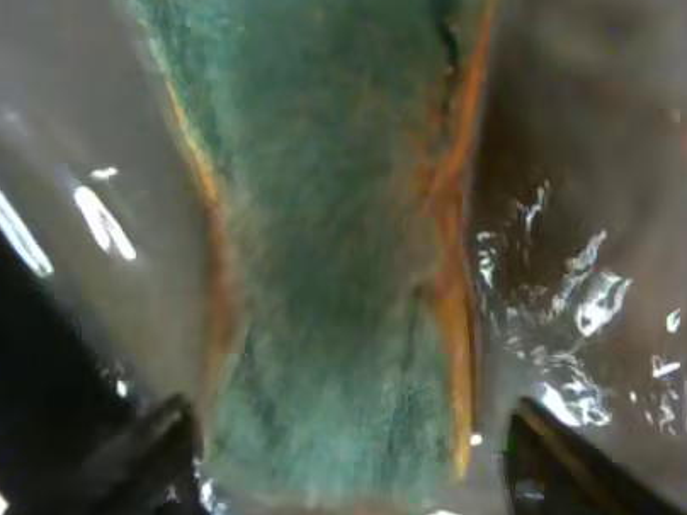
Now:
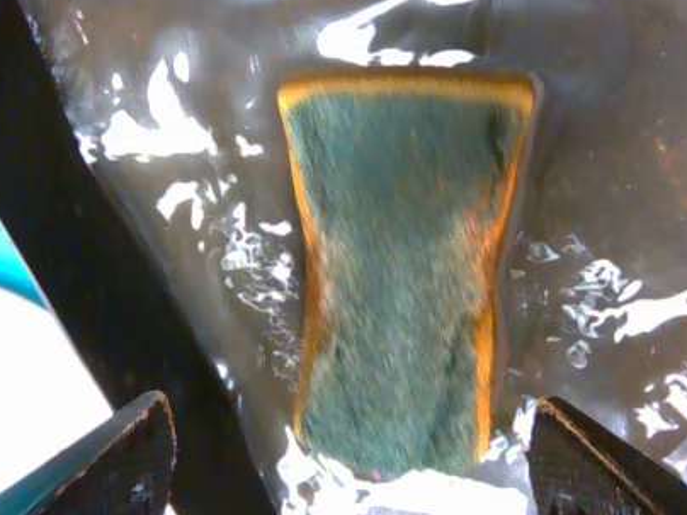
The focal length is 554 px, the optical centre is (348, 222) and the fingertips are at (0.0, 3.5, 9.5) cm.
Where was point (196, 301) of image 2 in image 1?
[71, 294]
